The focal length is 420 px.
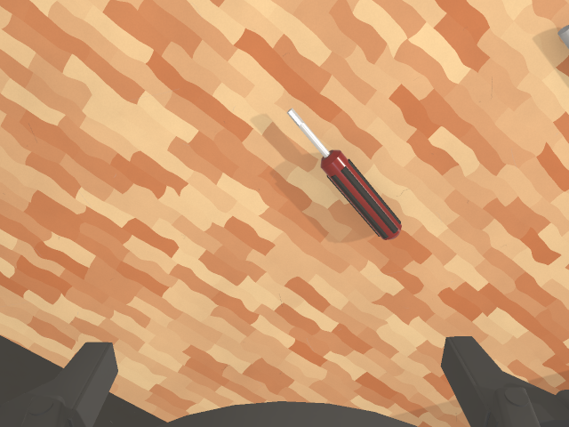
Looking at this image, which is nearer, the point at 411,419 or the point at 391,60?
the point at 391,60

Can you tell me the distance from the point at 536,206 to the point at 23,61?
0.314 metres

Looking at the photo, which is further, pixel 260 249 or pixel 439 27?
pixel 260 249

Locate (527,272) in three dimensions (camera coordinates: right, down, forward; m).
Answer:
(0.166, 0.040, 0.285)

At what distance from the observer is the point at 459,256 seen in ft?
0.917

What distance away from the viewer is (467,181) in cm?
25.7

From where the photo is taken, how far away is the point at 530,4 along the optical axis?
0.216 meters

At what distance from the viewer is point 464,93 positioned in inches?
9.25

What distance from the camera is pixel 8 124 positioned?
9.50 inches

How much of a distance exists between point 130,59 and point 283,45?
83 millimetres

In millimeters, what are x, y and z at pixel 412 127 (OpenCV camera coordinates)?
(74, -50, 243)

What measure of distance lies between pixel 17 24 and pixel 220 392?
0.281 metres

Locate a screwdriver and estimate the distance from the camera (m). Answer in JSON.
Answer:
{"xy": [354, 186], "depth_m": 0.241}

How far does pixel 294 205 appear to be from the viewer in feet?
0.865

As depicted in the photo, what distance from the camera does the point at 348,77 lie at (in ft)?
0.758

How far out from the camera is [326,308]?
297 mm

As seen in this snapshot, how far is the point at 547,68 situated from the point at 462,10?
5.9 cm

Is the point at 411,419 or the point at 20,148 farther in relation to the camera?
the point at 411,419
